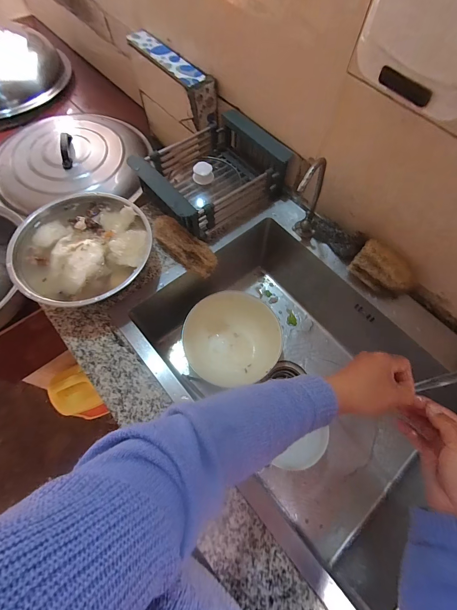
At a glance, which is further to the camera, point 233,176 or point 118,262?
point 233,176

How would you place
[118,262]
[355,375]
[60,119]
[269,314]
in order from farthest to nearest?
[60,119] > [269,314] > [118,262] > [355,375]

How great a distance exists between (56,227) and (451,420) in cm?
62.2

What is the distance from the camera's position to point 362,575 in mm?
443

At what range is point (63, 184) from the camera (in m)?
0.73

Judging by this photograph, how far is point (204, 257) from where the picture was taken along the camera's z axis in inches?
20.78

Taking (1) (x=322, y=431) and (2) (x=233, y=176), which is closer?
(1) (x=322, y=431)

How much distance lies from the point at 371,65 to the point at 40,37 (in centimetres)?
102.6

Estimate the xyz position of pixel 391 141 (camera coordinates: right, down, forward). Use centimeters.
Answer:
(22.6, -22.7, 40.4)

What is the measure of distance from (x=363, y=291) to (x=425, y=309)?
118 millimetres

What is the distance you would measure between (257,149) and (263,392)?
50.5 centimetres

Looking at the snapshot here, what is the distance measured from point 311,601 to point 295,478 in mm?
205

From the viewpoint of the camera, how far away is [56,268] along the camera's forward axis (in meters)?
0.48

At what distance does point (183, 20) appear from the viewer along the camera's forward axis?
1020mm

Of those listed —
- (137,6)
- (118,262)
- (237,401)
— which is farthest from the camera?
(137,6)

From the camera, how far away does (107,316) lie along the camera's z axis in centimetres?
50.9

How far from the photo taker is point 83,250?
0.49 meters

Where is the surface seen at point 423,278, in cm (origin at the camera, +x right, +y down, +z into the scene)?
(34.6, -4.6, 51.7)

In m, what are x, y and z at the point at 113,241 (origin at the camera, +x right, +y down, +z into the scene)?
(-0.197, -0.109, 0.502)

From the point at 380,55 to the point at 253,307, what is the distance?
43.6 cm

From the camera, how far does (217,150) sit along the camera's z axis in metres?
0.65

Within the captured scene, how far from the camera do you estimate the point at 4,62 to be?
941mm
